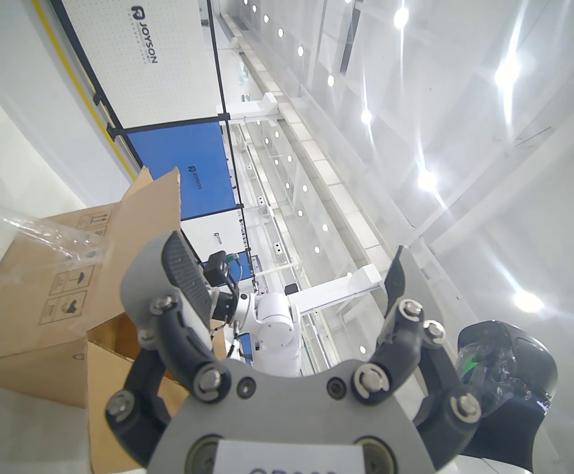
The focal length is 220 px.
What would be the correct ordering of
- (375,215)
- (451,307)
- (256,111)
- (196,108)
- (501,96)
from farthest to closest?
1. (256,111)
2. (375,215)
3. (451,307)
4. (501,96)
5. (196,108)

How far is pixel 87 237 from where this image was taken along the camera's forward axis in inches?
11.14

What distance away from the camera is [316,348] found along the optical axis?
22.100 feet

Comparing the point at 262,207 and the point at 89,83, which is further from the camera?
the point at 262,207

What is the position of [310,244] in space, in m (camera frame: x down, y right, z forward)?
(0.270, 0.602, 7.516)

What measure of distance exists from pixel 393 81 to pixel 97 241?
5.50 m

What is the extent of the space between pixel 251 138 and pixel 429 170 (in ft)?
21.36

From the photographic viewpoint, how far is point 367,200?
220.93 inches

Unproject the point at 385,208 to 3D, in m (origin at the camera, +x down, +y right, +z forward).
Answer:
(-0.690, 2.241, 5.172)

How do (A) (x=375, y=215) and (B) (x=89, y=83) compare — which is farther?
(A) (x=375, y=215)

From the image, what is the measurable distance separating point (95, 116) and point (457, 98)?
15.865ft

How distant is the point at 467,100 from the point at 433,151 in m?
0.92

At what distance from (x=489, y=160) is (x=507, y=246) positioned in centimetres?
138.3

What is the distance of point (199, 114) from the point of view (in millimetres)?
2148

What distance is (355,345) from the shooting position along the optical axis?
20.887ft

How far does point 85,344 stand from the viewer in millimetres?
209

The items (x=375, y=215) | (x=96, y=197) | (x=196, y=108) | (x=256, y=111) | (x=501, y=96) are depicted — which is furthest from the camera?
(x=256, y=111)

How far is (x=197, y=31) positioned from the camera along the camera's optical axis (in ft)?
5.42

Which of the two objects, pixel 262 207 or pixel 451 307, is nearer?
pixel 451 307

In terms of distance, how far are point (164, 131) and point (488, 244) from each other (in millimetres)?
4919

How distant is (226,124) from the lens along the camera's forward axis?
2.34 m

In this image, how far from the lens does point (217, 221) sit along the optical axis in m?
3.53

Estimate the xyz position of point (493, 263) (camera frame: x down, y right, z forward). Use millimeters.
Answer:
(450, 3348, 3428)
